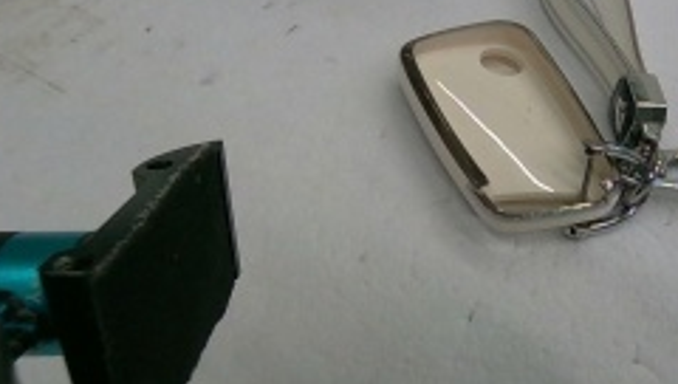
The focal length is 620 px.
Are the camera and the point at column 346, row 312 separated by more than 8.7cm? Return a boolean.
true
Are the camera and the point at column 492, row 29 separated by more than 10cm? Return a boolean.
true
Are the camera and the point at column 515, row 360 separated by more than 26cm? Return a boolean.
false
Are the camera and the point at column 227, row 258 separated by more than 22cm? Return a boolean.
false
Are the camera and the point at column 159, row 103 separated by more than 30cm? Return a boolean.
false
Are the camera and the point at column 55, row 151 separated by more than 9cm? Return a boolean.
true
